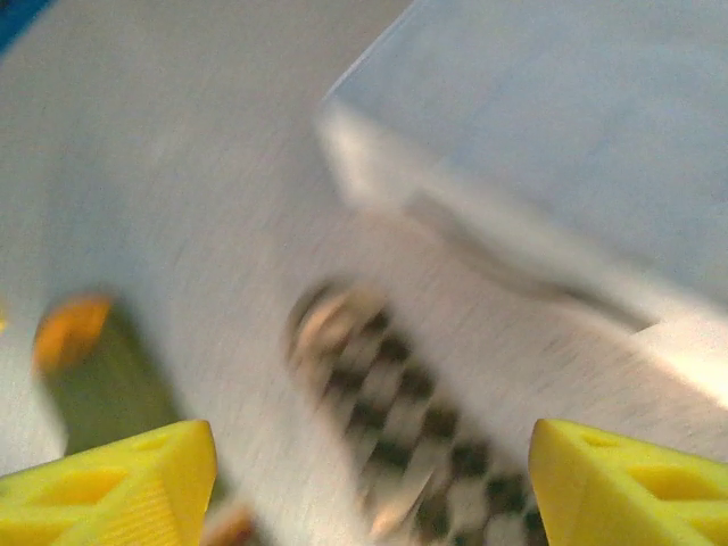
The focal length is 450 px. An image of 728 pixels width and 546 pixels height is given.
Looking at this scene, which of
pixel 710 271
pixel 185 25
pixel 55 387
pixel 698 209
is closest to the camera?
pixel 710 271

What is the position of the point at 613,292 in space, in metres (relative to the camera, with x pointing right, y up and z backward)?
(0.134, -0.008, -0.239)

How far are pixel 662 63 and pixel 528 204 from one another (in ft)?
0.524

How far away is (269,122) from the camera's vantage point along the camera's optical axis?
0.451m

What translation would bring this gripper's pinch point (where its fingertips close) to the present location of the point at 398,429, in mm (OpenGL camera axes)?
(20, -66, -201)

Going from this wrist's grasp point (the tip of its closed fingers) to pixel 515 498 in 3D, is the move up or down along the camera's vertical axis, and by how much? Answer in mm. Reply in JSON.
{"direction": "down", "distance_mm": 101}

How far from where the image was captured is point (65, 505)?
2.53 inches

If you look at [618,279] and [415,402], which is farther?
[415,402]

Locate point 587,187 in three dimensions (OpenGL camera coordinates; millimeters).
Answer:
(133, 54, -266)

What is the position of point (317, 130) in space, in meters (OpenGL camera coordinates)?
(-0.047, 0.145, -0.437)

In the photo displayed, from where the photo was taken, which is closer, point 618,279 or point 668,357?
point 618,279

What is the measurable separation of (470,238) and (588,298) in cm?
8.1

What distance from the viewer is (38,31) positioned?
0.578 metres

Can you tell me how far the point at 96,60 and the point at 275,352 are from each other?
454 mm

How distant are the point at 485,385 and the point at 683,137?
0.665 ft

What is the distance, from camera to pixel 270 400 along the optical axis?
32.8 cm

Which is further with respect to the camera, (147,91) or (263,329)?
(147,91)

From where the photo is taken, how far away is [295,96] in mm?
462

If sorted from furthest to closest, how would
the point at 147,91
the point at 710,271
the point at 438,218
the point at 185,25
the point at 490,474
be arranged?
the point at 185,25
the point at 147,91
the point at 438,218
the point at 490,474
the point at 710,271

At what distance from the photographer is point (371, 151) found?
0.965 feet

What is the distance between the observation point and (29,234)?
42.9 centimetres

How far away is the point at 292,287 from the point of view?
0.366 meters

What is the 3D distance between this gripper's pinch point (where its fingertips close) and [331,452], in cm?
23.2

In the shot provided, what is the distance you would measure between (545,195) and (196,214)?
30.3cm

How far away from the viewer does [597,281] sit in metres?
0.240

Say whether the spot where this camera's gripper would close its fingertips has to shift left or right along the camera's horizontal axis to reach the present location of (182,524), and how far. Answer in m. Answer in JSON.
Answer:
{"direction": "left", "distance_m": 0.034}

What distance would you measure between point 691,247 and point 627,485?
8.82 inches
